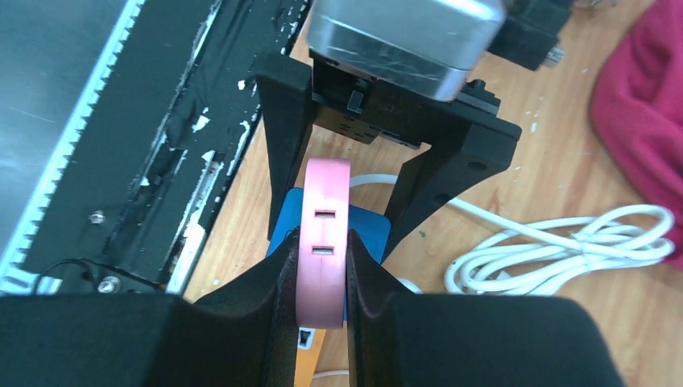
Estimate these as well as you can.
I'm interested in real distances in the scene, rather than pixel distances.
What's the as-the-crow-flies distance from pixel [439, 144] to pixel [349, 85]? -> 0.051 metres
Which one is less deep in the scene, pixel [364, 152] or pixel [349, 85]? -> Pixel [349, 85]
How far does the camera sit from pixel [40, 156]? -> 0.260 metres
Pixel [596, 201] — depth? -> 0.291 metres
Going by depth from the camera, is pixel [439, 144] the nearer one relative to pixel [162, 23]? (Y/N) -> Y
Report the depth value at pixel [659, 214]. -> 0.264 metres
